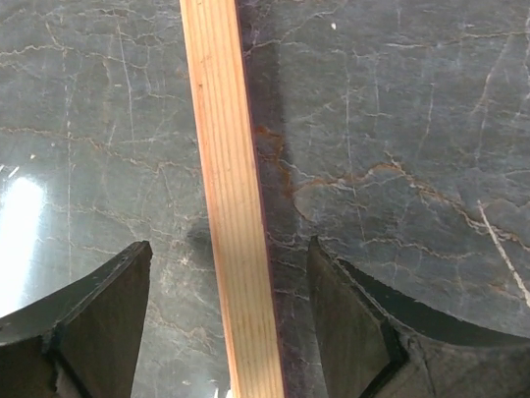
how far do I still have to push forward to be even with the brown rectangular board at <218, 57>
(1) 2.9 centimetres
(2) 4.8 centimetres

2

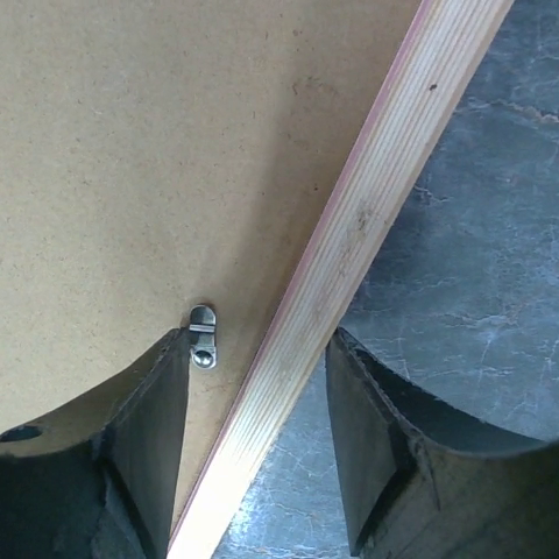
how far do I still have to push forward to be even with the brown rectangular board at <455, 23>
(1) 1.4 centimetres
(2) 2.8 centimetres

2

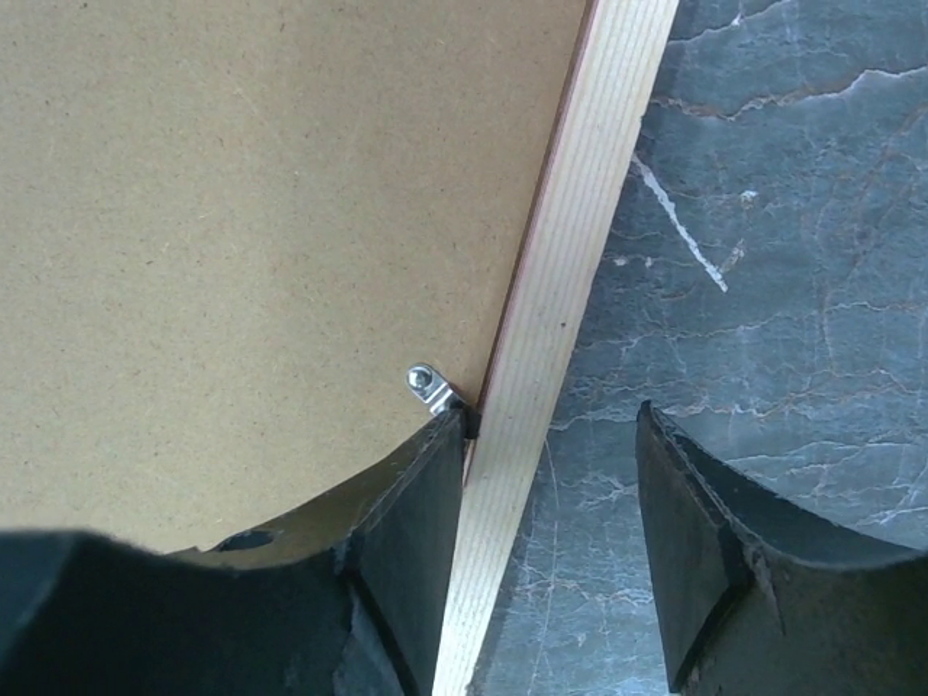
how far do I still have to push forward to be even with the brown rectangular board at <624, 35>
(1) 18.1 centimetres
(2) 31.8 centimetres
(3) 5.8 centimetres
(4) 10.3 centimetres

3

